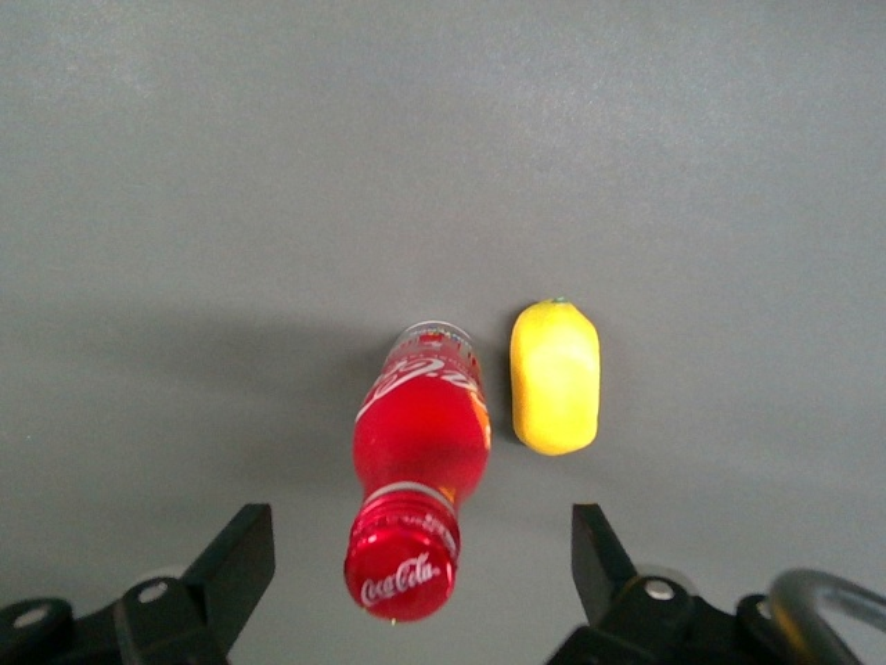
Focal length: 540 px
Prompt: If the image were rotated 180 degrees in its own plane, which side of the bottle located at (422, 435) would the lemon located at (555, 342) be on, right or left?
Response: left

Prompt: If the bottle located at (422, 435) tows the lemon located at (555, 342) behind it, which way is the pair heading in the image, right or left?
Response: left

